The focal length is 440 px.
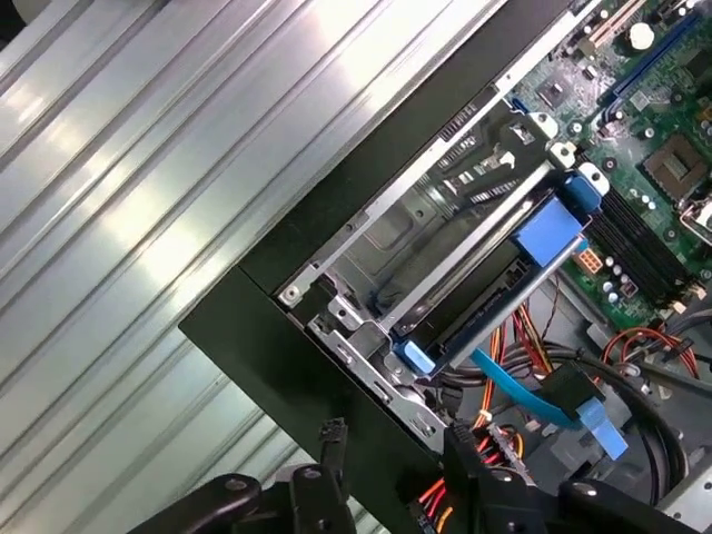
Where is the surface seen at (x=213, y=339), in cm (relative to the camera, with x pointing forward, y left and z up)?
(17.7, 5.8, -2.7)

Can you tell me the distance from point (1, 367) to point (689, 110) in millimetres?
577

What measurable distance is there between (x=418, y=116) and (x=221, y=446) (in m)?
0.300

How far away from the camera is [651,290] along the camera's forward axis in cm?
34.3

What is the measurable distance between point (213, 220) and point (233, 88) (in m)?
0.104

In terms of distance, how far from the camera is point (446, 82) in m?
0.176

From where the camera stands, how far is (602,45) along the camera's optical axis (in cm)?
33.2

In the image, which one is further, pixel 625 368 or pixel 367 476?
pixel 625 368

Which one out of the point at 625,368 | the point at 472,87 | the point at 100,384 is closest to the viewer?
the point at 472,87

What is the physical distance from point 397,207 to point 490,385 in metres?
0.151

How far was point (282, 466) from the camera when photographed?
14.02 inches

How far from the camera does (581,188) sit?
191 mm

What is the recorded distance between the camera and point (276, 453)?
0.355 metres

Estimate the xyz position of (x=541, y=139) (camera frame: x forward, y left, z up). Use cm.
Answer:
(19.8, -8.4, 6.0)

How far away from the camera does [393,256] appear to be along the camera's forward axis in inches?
13.88

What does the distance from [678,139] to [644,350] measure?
0.551 ft

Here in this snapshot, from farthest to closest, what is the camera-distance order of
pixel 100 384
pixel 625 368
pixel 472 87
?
pixel 100 384 → pixel 625 368 → pixel 472 87

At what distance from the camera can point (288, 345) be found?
0.586ft

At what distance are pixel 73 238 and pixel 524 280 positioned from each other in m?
0.329

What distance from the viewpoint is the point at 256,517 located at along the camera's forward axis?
3.77 inches

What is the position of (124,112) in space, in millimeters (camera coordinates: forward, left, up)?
(338, 180, 124)
